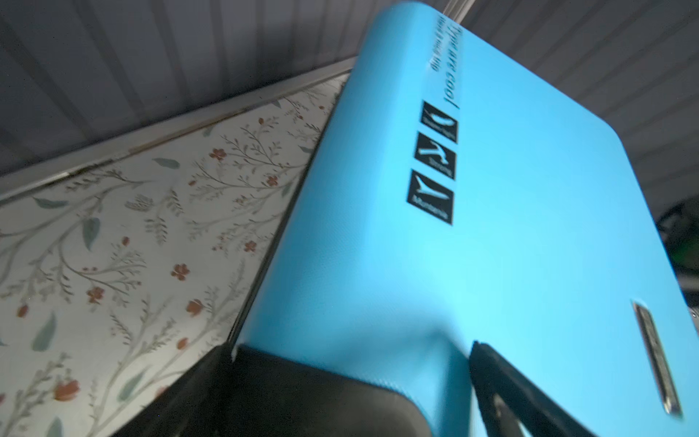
- What is the fingertip distance to the luggage at pixel (x=492, y=227)?
- 9.1 centimetres
